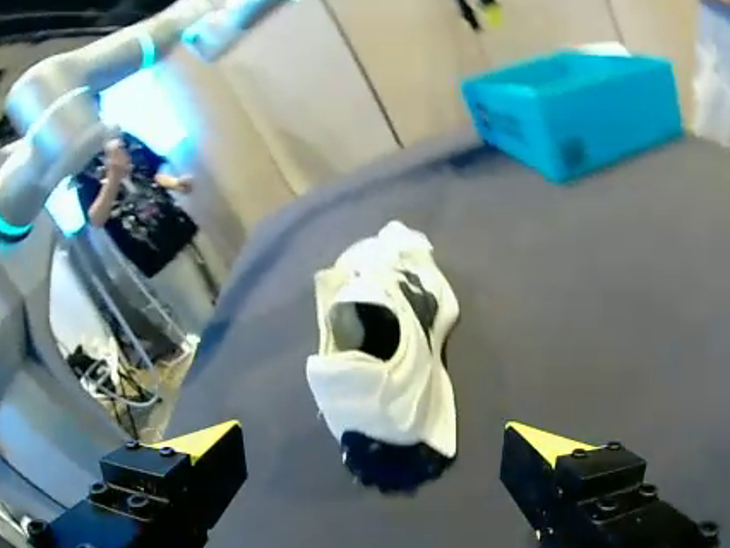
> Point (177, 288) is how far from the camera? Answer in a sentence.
It's about 1.452 meters away.
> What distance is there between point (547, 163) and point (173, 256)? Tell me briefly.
Close to 1.421 meters.
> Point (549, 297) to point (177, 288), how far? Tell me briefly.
Roughly 1.522 meters in a straight line.
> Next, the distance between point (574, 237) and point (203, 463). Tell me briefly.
0.413 meters
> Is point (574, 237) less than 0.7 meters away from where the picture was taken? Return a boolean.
true
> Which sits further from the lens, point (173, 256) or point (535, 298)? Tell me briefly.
point (173, 256)
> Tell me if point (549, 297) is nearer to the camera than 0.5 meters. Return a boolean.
true
